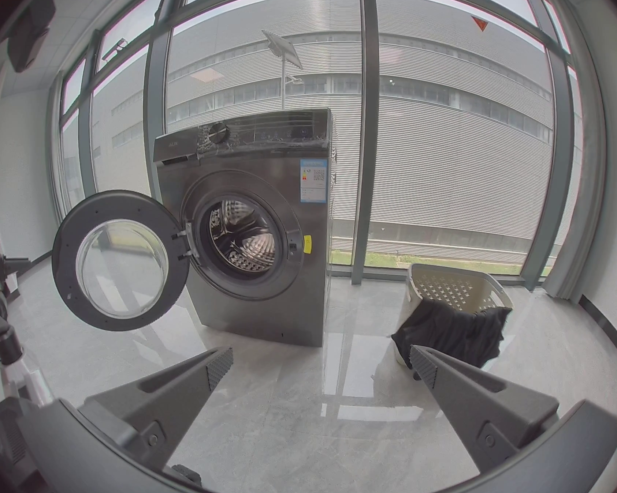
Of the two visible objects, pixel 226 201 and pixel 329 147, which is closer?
pixel 329 147

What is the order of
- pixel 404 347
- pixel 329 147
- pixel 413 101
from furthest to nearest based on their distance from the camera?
pixel 413 101 → pixel 404 347 → pixel 329 147

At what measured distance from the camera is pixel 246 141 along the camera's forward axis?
44.6 centimetres

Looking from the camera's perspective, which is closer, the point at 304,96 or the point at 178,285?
the point at 178,285

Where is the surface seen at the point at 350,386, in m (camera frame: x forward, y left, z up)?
(0.576, -0.148, -0.507)

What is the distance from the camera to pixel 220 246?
698 mm

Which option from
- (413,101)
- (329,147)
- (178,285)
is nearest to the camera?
(329,147)

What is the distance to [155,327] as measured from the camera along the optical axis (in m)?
0.794

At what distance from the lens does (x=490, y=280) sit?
56.8 centimetres

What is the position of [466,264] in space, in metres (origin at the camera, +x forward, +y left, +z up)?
(1.137, -1.164, -0.130)

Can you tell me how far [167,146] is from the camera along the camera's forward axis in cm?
49.0

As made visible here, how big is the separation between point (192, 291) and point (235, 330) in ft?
0.841

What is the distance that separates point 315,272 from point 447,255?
1.102 metres

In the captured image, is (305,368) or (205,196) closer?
(205,196)

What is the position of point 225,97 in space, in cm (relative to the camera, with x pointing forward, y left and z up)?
(98.4, 53.9, 96.3)

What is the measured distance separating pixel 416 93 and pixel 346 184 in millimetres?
670

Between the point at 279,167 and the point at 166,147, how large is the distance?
0.403 metres

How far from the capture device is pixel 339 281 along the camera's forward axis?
3.985 ft

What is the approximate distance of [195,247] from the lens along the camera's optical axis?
2.034 feet

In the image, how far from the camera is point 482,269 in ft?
3.680

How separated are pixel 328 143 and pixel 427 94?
0.926m

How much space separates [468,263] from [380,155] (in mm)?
1008

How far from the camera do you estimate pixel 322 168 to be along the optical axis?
453mm
